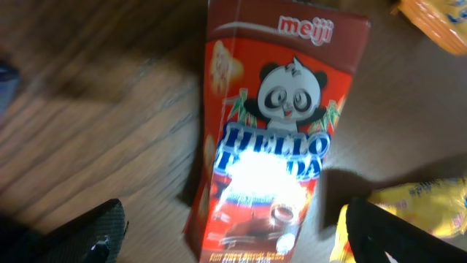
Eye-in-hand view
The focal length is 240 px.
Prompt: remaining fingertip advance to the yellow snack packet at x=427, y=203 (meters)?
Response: approximately 0.066 m

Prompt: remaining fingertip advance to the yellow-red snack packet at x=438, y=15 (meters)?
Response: approximately 0.070 m

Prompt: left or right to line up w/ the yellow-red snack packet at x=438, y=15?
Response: right

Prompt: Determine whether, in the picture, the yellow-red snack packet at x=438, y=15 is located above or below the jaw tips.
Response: above

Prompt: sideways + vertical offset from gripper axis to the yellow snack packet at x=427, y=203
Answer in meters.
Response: right: 0.146 m, down: 0.051 m

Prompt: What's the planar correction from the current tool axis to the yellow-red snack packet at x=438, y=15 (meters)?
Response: right: 0.112 m, up: 0.075 m

